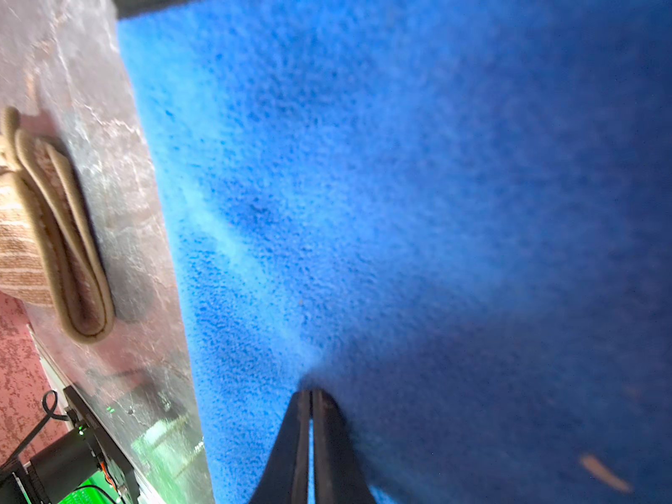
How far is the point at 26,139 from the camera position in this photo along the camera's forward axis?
0.146m

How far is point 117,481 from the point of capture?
344mm

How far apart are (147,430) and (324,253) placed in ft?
0.894

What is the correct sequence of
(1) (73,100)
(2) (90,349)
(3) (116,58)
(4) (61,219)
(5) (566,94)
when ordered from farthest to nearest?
1. (2) (90,349)
2. (4) (61,219)
3. (1) (73,100)
4. (3) (116,58)
5. (5) (566,94)

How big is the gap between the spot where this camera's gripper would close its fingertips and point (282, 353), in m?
0.019

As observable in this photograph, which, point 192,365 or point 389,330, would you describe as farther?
point 192,365

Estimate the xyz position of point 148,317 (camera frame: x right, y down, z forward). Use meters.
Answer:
(-0.114, 0.037, 0.162)

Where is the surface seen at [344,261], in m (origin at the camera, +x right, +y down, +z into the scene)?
(0.002, 0.002, 0.074)

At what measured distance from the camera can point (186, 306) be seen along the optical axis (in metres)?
0.114

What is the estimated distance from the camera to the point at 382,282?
72 mm

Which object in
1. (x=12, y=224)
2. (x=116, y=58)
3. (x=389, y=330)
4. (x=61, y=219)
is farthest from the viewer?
(x=12, y=224)

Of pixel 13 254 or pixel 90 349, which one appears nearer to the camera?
pixel 13 254

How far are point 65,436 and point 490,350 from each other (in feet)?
1.741

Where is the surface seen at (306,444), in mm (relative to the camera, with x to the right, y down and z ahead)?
(-8, 45, 72)

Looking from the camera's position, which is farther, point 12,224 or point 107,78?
point 12,224

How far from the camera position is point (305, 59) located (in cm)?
5.9

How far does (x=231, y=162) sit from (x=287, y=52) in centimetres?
2.9

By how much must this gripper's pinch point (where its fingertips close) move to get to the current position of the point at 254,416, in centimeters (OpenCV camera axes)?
(-2.4, 1.3, 1.8)

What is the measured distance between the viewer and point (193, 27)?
67 millimetres

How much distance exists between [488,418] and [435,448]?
0.060ft

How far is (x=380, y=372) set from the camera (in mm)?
80

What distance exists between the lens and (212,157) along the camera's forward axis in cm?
7.7

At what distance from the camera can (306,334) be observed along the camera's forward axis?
88mm

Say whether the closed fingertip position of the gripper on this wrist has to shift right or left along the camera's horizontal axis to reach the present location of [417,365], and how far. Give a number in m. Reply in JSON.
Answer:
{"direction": "right", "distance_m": 0.029}

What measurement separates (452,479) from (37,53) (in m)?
0.263

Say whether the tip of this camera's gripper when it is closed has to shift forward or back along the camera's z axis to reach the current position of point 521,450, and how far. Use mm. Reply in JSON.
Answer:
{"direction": "back", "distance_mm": 27}
